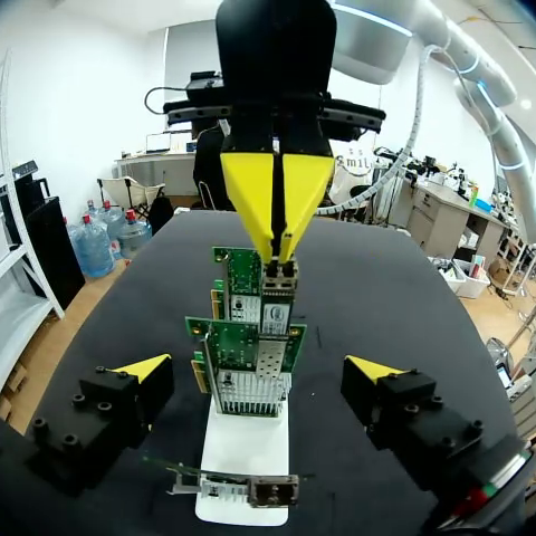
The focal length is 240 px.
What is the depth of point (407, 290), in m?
0.385
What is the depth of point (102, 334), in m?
0.274
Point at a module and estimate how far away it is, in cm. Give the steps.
Position in the image: (243, 362)
Endpoints: (186, 318), (300, 346)
Apparent size = √((300 − 186)² + (346 − 318)²) = 117 px
True size ≈ 6.6 cm
Depth = focal length × true size ÷ apparent size = 240 × 6.6 ÷ 117 = 13.5 cm
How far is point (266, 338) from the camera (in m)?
0.118
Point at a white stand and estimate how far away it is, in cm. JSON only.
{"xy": [241, 446], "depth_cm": 17.8}
